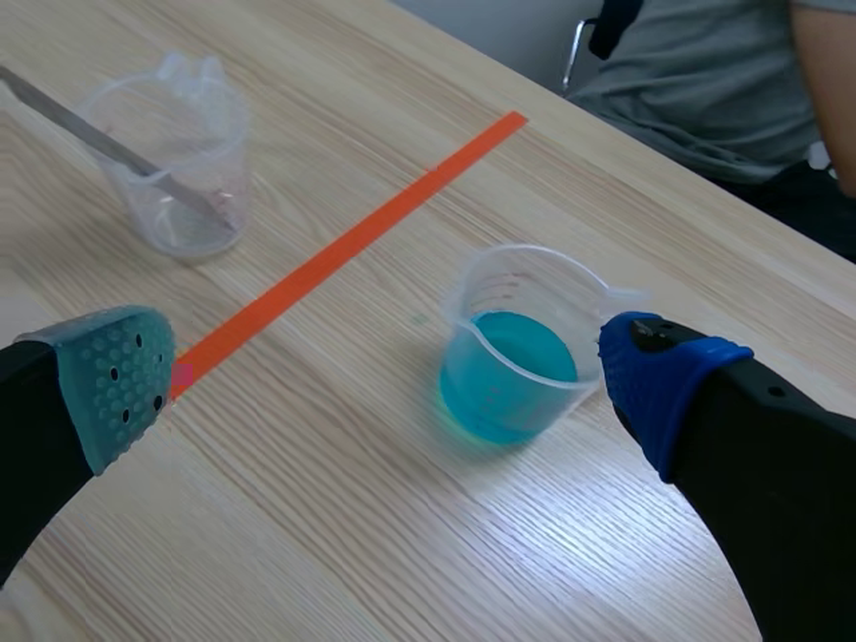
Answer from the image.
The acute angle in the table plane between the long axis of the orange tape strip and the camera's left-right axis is 52°.
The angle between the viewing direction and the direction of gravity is 35°.
